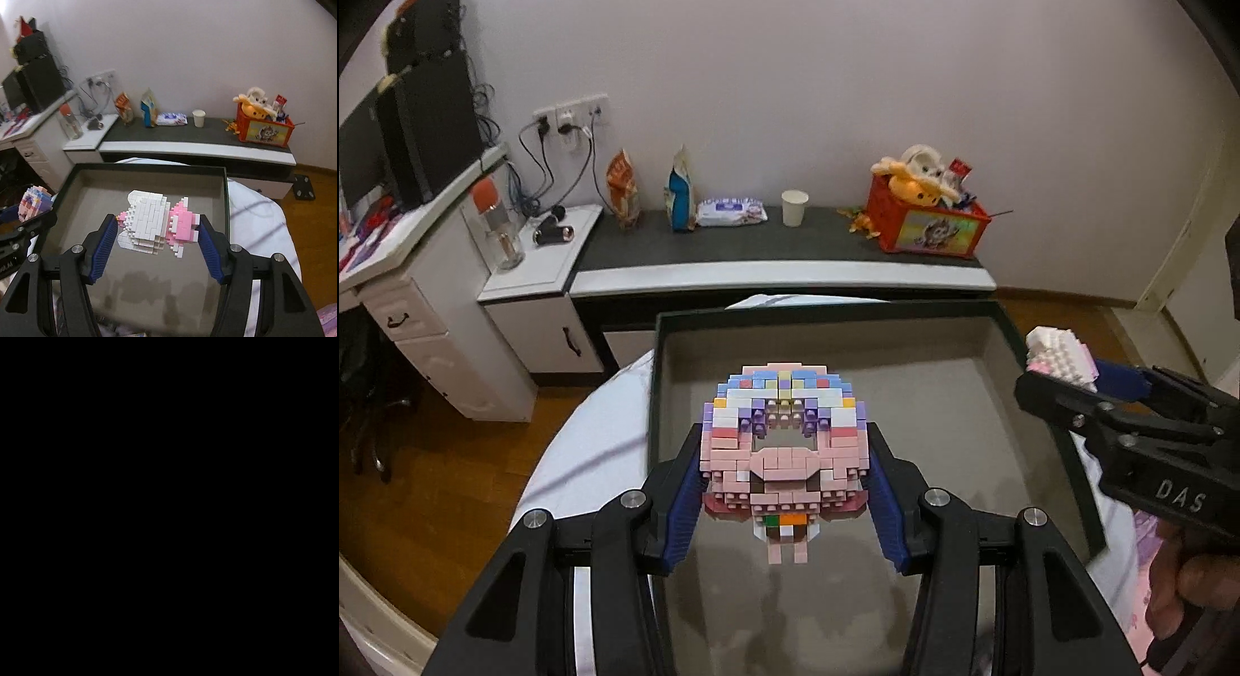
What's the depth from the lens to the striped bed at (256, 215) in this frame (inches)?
9.0 inches.
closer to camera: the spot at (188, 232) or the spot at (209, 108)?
The spot at (188, 232).
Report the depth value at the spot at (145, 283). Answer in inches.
7.0 inches.
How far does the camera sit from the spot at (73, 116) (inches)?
34.1 inches.
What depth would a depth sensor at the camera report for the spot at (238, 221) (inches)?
9.0 inches.
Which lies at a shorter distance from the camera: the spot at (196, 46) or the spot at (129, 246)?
The spot at (129, 246).
